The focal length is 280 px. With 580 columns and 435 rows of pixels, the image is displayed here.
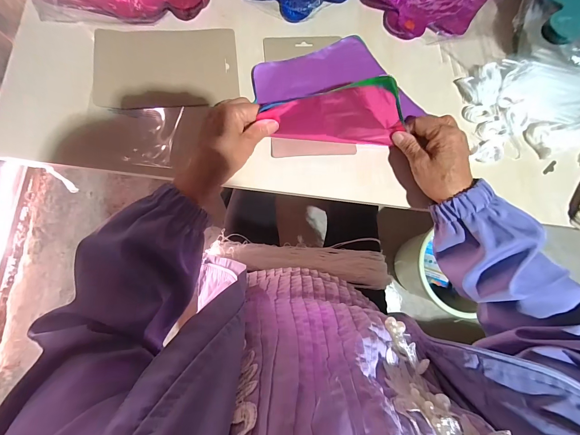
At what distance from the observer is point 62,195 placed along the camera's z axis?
111.3cm

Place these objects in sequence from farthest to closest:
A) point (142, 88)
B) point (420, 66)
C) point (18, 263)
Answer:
point (18, 263) → point (420, 66) → point (142, 88)

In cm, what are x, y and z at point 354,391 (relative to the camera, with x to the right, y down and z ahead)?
(4.0, 10.8, 17.3)

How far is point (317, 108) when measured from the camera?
0.339 metres

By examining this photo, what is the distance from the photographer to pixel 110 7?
1.254 ft

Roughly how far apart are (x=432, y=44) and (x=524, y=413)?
1.510 feet

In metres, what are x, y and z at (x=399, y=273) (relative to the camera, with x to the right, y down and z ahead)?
(0.448, 0.231, 1.152)

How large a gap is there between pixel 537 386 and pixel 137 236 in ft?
1.237

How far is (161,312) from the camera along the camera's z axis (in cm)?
29.6

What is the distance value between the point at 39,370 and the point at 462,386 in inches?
14.51

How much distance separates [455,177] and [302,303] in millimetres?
228

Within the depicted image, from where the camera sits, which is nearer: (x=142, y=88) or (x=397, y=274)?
(x=142, y=88)

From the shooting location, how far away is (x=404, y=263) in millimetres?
1112

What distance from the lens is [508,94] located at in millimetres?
401

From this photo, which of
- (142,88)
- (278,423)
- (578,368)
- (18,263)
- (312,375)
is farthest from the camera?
(18,263)

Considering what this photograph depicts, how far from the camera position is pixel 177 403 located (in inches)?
6.28

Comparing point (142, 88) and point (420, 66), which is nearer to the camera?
point (142, 88)

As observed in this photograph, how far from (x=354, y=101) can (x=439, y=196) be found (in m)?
0.151

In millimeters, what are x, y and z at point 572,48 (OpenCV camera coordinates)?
(376, -225, 374)

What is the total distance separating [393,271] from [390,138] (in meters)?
0.905

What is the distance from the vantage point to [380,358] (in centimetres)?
24.2

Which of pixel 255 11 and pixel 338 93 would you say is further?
pixel 255 11

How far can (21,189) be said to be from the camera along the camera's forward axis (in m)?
1.138
